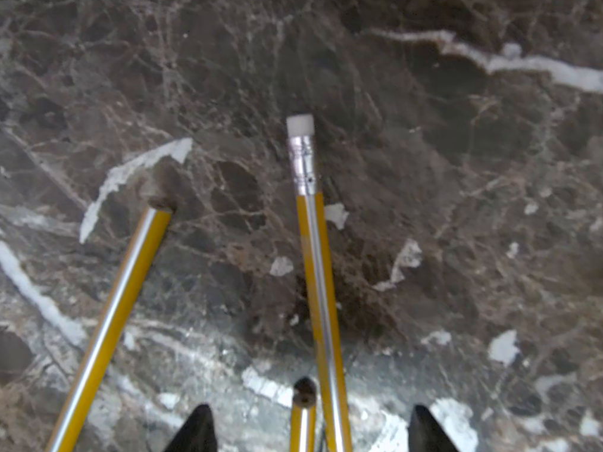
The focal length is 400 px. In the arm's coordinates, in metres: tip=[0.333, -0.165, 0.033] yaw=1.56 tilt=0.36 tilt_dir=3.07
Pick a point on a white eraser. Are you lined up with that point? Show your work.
White eraser: at (300, 127)
Spot straight below the gripper: (308, 376)
Offset right in the image ≈ -0.003 m
Offset up in the image ≈ 0.067 m
Image right, in the arm's axes = (cos(yaw), sin(yaw)) = (cos(1.56), sin(1.56)) = (0.011, 1.000)
Image up, in the arm's axes = (-sin(yaw), cos(yaw)) = (-1.000, 0.011)
Move = offset right × image right + offset up × image up = -0.003 × (0.011, 1.000) + 0.067 × (-1.000, 0.011) = (-0.067, -0.002) m
Target = tip + move = (0.333, -0.165) + (-0.067, -0.002) = (0.266, -0.167) m
Length of the move = √((-0.067)² + (-0.002)²) = 0.067 m
Lined up (within 0.02 m)? 0.067 ≥ 0.02, so no
